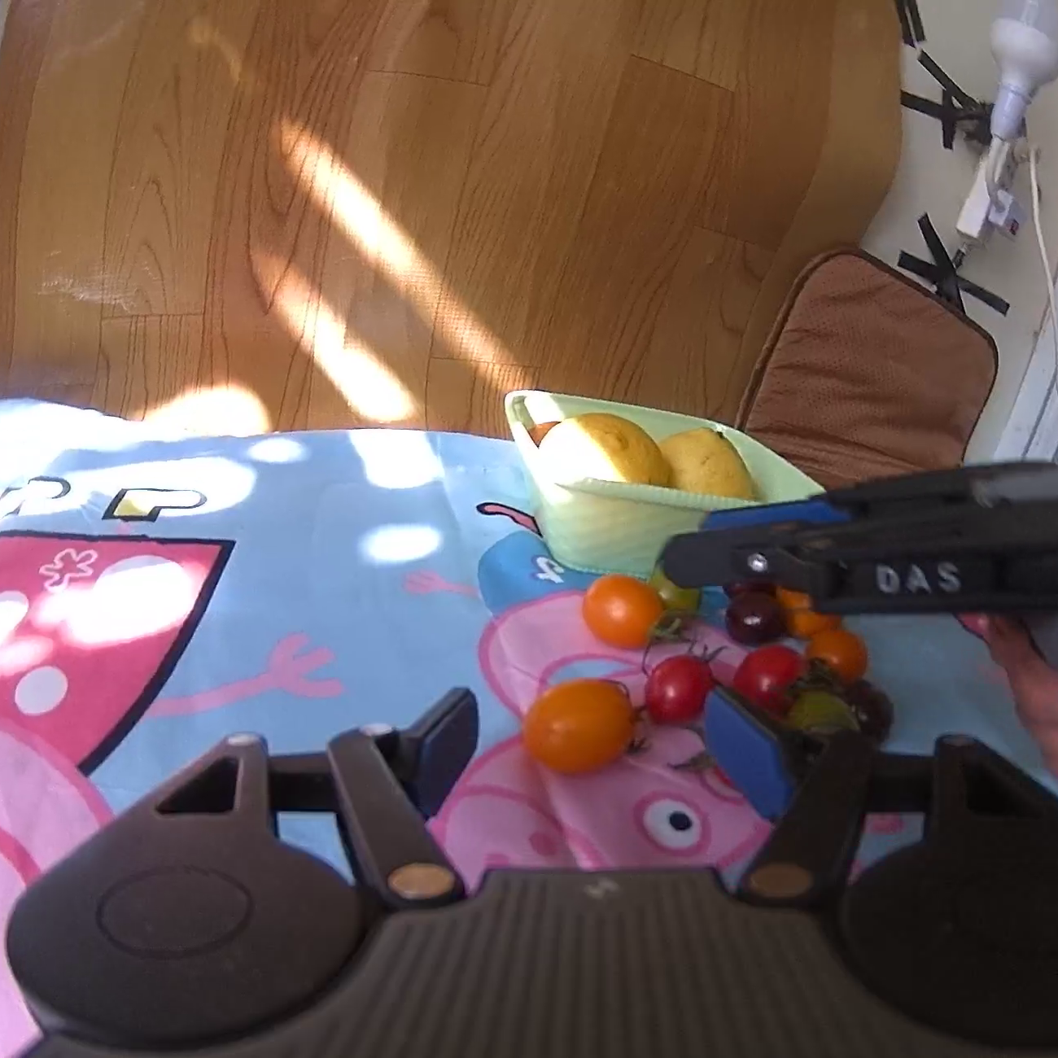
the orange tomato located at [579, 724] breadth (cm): 3.7
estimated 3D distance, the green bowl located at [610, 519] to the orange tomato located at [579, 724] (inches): 4.7
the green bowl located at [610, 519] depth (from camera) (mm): 277
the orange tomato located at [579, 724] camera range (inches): 7.0
